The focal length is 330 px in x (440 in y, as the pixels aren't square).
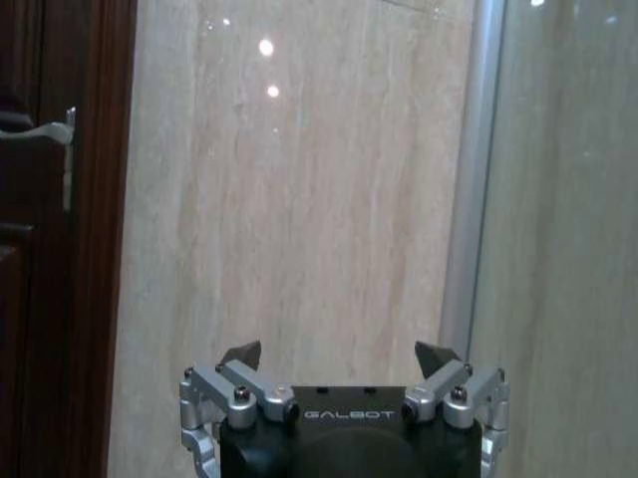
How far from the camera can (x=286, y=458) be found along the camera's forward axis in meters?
0.11

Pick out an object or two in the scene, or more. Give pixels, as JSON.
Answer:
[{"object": "glass panel", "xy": [557, 239]}]

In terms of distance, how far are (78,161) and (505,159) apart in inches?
25.59

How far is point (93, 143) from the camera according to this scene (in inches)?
17.80

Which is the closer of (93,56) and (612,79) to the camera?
(93,56)

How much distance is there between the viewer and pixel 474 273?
1.684 feet

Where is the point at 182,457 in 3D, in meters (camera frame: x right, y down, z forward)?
(-0.222, 0.257, 0.506)

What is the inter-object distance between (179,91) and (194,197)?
0.395ft

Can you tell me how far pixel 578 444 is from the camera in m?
0.59

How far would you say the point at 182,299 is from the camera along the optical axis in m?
0.49

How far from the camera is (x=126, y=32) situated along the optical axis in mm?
449

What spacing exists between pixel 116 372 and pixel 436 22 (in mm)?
654

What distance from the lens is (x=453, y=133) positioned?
1.759 feet

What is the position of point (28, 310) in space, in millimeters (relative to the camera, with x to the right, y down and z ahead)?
(-514, 89, 557)

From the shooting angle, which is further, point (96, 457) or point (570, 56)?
point (570, 56)

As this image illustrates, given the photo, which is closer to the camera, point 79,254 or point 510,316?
point 79,254

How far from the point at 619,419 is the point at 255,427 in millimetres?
778

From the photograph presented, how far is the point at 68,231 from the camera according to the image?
1.826 feet
